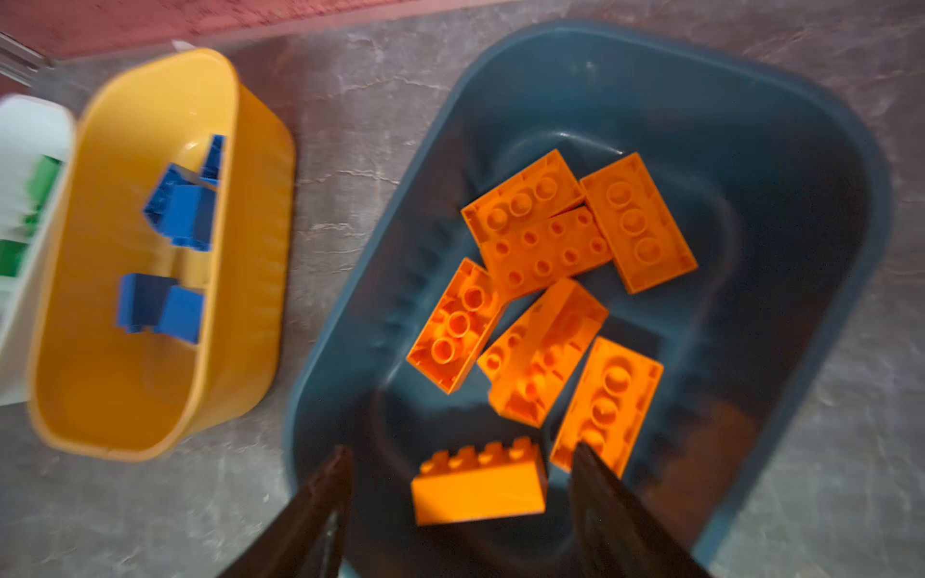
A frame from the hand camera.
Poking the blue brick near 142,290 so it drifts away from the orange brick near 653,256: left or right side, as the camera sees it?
right
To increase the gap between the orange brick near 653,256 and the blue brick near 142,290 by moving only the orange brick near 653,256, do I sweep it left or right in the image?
right
